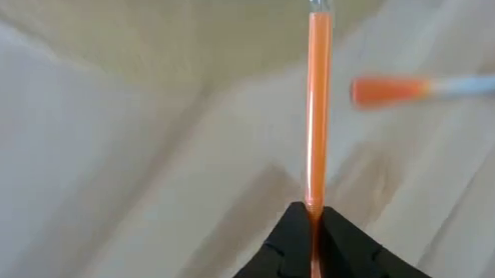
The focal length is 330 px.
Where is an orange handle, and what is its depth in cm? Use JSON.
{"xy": [379, 91], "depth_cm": 22.8}
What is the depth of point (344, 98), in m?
0.223
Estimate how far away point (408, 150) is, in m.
0.230
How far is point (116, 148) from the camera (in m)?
0.199
